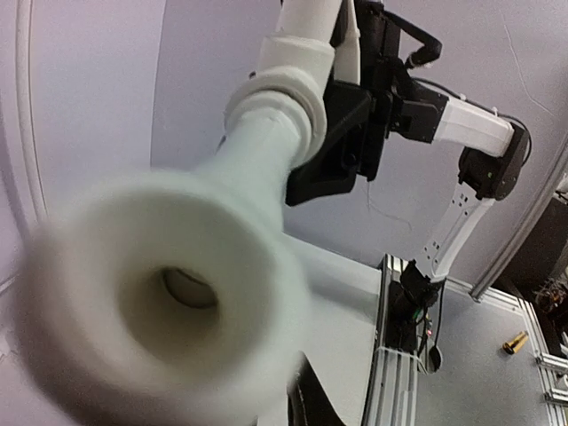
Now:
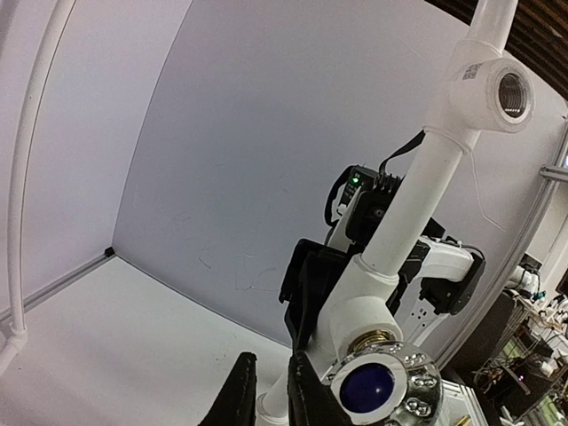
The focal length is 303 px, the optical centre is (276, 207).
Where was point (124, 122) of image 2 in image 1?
[139, 47]
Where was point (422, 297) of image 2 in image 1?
[461, 181]
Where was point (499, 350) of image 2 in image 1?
[560, 270]
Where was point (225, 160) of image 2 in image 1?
[245, 63]
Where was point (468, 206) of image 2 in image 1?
[510, 87]
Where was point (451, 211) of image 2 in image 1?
[492, 92]
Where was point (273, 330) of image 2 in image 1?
[317, 235]
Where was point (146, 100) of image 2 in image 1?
[158, 24]
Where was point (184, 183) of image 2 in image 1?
[208, 94]
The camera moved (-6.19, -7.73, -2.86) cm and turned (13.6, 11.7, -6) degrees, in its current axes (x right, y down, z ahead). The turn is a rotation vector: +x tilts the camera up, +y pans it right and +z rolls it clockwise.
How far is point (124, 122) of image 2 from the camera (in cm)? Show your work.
In image 1: (139, 47)
Lens distortion: too large to triangulate
Estimated depth ≈ 65.6 cm
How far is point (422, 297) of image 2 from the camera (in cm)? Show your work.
In image 1: (461, 181)
Lens distortion: too large to triangulate
Estimated depth ≈ 50.7 cm
